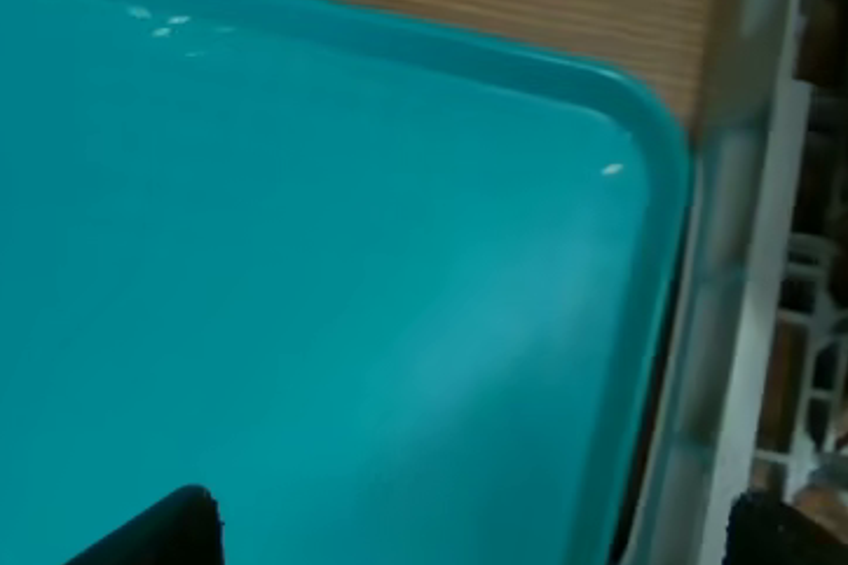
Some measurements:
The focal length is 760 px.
Quick sanity check: is the teal tray at (183, 228) closer than 11 cm to the end effector tips? No
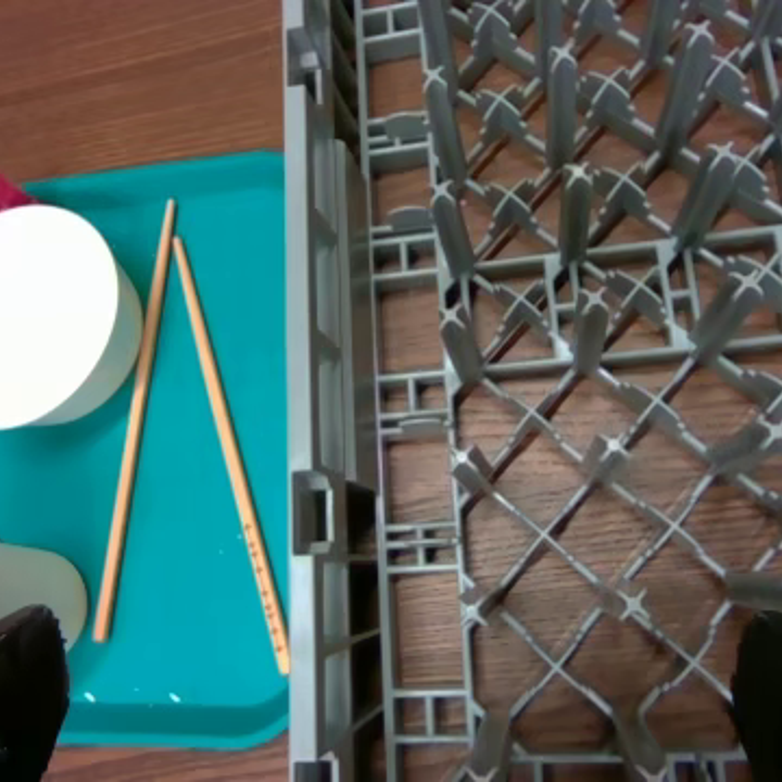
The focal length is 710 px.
Quick sanity check: is the bowl at (29, 313) closer than 80 cm to the end effector tips? Yes
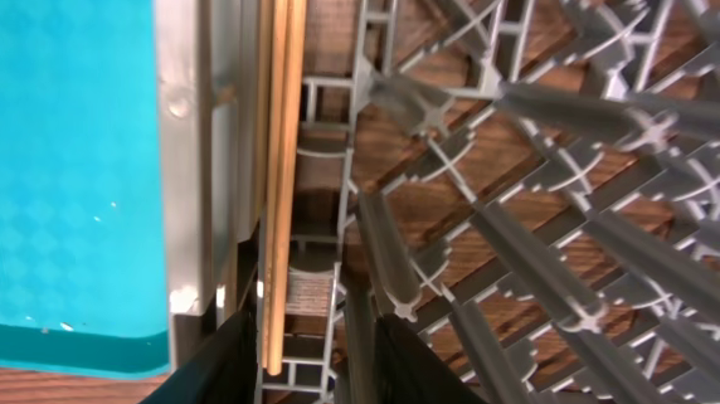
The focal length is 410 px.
Quick sanity check: is the teal tray at (42, 273) closer than 8.6 cm to the end effector tips? No
